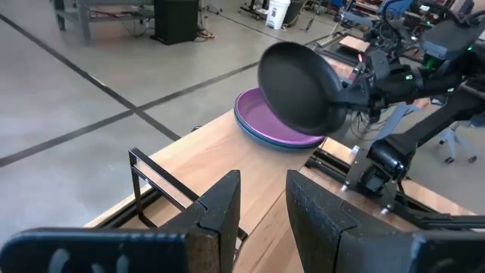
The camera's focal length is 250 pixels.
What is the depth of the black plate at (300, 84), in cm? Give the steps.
Real size ≈ 19.6 cm
Edge pixels: (281, 43), (322, 135)
Size in pixels = √((322 - 281)² + (135 - 43)²) = 101 px
Depth = focal length · real size / size in pixels = 250 · 19.6 / 101 = 48.5 cm
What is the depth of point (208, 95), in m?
2.669
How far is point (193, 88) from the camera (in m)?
2.714
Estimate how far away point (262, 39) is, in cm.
482.4
